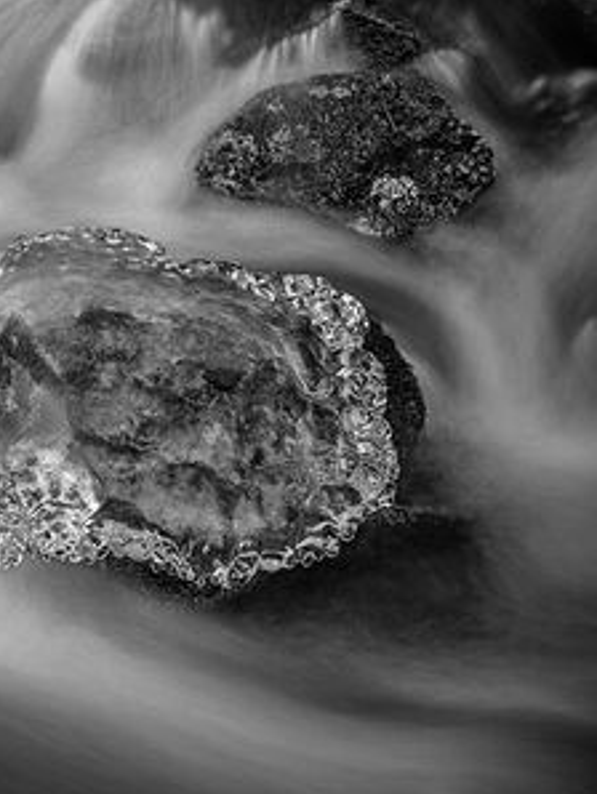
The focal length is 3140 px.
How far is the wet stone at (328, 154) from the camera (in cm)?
324.1
